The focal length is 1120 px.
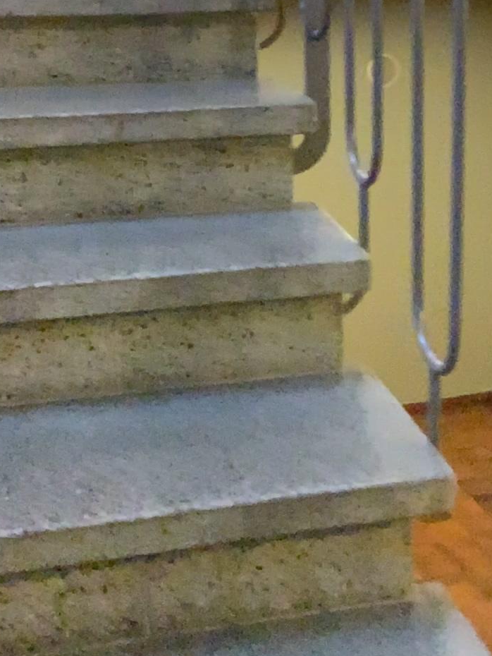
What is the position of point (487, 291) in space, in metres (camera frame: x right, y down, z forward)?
(0.28, -0.04, 1.31)

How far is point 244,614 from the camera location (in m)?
1.28

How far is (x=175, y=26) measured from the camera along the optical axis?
1.92 metres

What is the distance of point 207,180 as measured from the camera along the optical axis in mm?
1711

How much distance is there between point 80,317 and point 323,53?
610 millimetres

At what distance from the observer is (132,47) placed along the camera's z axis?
75.6 inches

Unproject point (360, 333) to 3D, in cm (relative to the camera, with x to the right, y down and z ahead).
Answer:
(15, 1, 150)

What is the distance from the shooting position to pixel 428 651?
4.04 feet

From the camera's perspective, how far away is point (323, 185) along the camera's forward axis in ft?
5.81

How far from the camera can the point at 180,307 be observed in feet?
4.76

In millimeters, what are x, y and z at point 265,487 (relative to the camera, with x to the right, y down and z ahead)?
(21, 168, 1223)

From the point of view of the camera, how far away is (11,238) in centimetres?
160

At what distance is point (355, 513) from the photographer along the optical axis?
4.07ft
